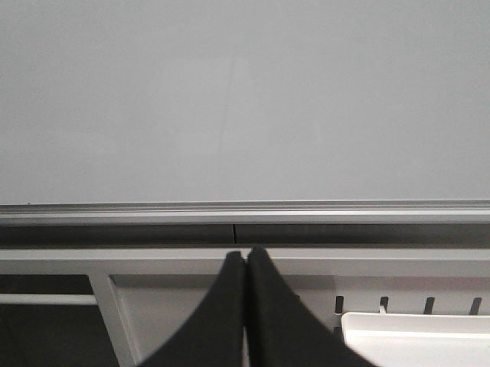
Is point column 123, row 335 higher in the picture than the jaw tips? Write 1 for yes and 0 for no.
0
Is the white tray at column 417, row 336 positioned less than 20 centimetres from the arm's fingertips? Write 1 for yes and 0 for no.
0
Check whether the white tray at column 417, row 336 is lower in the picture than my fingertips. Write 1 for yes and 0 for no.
1
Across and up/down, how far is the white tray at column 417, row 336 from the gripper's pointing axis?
right by 15.8 centimetres / down by 19.0 centimetres
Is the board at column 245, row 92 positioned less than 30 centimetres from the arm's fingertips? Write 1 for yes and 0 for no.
1
